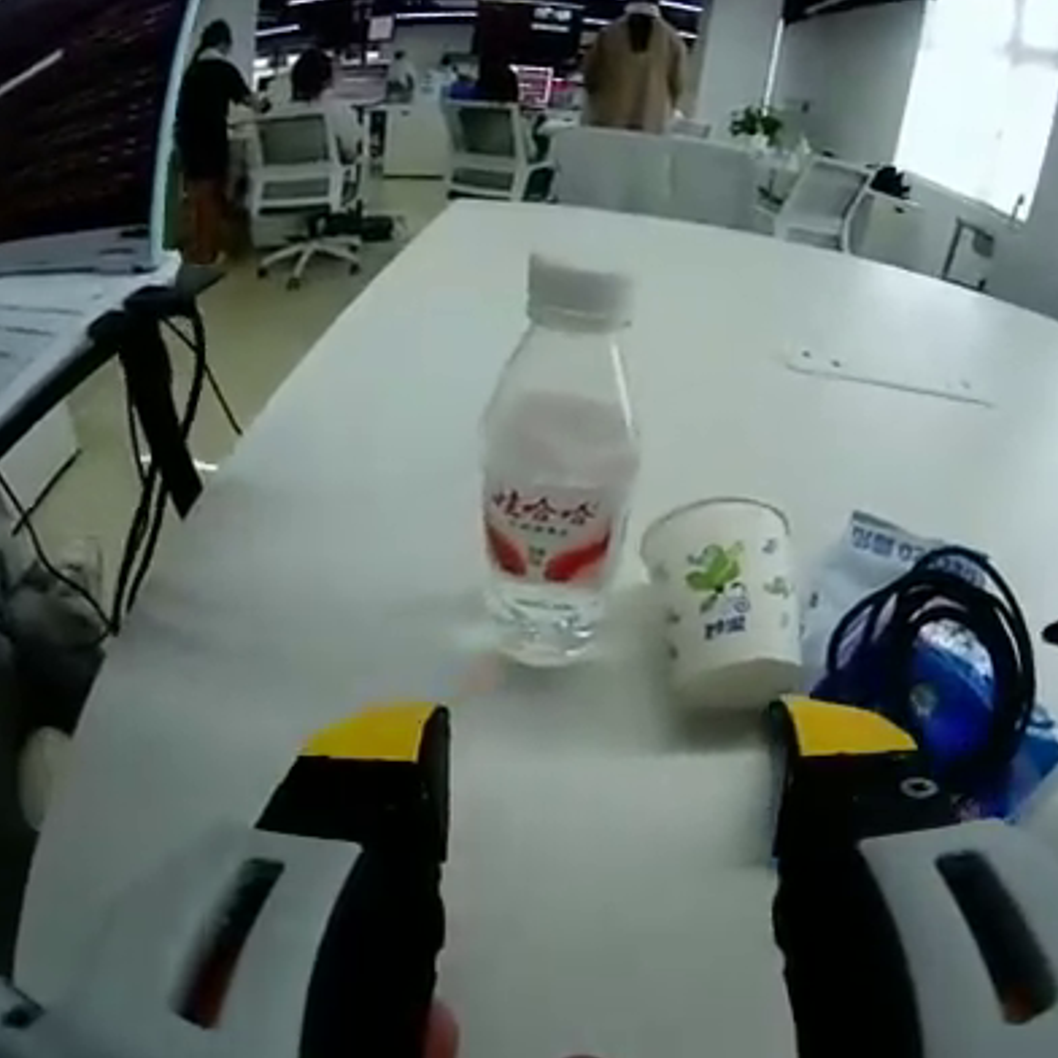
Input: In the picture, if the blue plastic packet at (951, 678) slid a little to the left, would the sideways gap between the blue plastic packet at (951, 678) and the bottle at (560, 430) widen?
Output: No.
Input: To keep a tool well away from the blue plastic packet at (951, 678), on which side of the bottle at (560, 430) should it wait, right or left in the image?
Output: Left.
